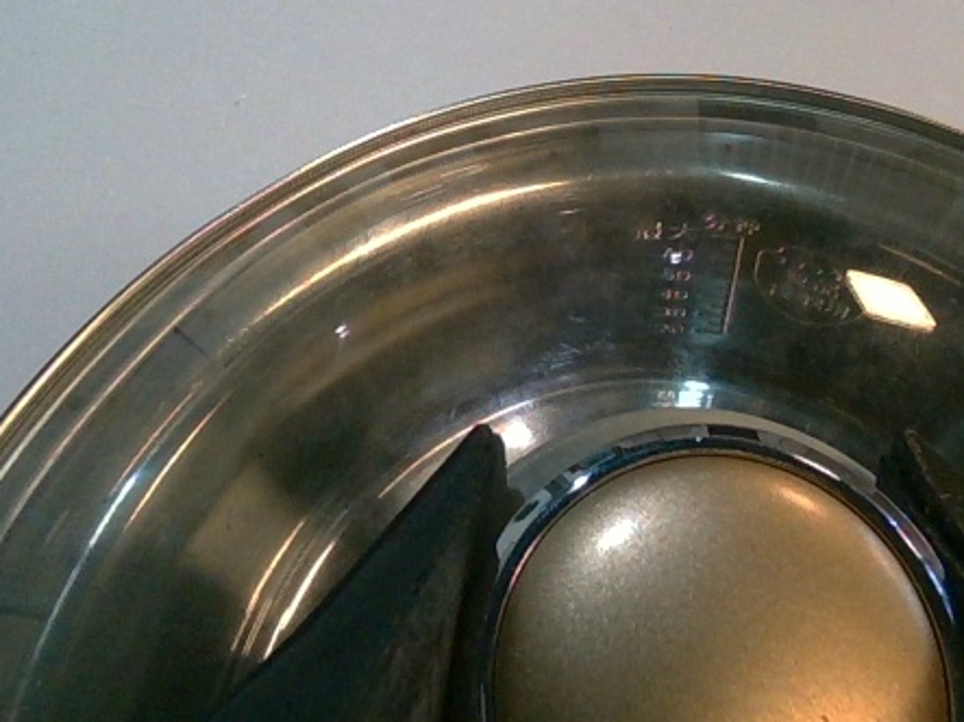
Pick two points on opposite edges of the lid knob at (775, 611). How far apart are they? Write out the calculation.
Real size ~ 4.2 cm
Endpoints: (488, 611), (954, 611)
Size in pixels = 954 - 488 = 466 px
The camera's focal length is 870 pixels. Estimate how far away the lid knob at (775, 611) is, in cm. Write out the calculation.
Distance from the camera = focal length * real size / size in pixels = 870 * 4.2 / 466 = 7.8 cm
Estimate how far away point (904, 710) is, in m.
0.074
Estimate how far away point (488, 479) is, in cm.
8.3
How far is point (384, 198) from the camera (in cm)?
17.6
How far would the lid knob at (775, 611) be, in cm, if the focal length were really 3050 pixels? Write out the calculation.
Distance from the camera = focal length * real size / size in pixels = 3050 * 4.2 / 466 = 27.5 cm
